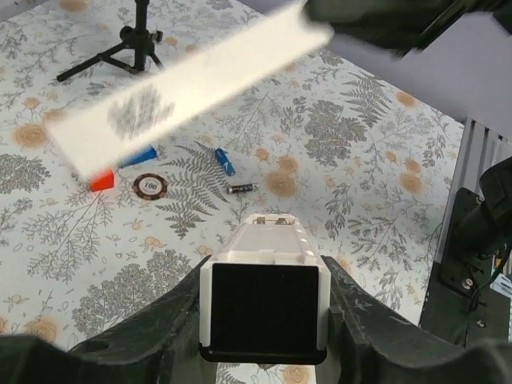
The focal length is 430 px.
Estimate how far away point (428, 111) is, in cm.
80.8
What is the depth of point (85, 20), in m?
0.668
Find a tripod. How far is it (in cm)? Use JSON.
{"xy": [140, 39], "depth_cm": 57.1}
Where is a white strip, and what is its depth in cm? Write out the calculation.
Position in the image: (196, 84)
Endpoints: (179, 62), (205, 111)
Span in the image = √((205 − 179)² + (111 − 62)²) = 55 px
Actual span ≈ 2.6 cm
Depth = focal length × actual span / span in the image = 430 × 2.6 / 55 = 20.3 cm
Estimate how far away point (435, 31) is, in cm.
26.4
